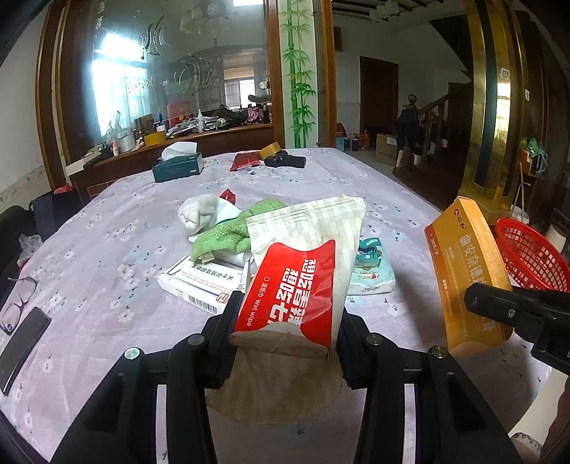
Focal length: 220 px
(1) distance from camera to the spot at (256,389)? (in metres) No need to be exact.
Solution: 0.07
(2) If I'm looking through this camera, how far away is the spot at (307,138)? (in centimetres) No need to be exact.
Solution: 112
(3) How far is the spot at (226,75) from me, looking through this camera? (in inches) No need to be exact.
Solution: 34
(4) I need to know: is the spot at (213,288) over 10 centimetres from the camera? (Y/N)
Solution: Y
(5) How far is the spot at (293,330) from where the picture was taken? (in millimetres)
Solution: 78
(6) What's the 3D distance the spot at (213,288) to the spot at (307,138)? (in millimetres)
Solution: 1088
